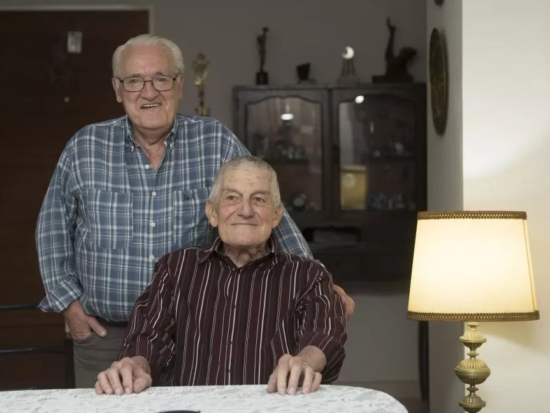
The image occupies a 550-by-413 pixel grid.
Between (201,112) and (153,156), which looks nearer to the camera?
(153,156)

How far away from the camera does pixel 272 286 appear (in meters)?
2.05

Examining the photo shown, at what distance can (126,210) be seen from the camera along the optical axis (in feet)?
7.29

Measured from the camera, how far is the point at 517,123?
2615 mm

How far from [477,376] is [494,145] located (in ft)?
2.44

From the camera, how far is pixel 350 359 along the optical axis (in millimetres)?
5246

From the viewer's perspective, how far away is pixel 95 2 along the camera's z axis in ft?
17.1

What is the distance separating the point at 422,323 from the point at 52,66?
281 centimetres

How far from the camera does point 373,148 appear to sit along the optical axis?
5.01 m

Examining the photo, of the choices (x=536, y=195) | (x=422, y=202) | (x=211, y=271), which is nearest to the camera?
(x=211, y=271)

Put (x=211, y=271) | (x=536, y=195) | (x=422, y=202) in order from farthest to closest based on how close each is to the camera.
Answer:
1. (x=422, y=202)
2. (x=536, y=195)
3. (x=211, y=271)

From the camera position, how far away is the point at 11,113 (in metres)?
5.19

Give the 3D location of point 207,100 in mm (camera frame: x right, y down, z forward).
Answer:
(-433, -677, 5222)

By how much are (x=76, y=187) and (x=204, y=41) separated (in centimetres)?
313

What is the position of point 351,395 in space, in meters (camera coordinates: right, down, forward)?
(0.15, 0.36, 1.57)

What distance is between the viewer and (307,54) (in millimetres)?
5217

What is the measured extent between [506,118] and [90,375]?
1.52m

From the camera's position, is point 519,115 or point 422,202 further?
point 422,202

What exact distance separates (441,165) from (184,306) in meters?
1.67

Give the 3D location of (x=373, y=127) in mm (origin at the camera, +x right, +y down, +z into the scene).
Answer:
(607, -481, 4999)

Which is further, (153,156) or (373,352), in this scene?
(373,352)

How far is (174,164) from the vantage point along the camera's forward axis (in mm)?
2278

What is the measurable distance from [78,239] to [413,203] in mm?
3017
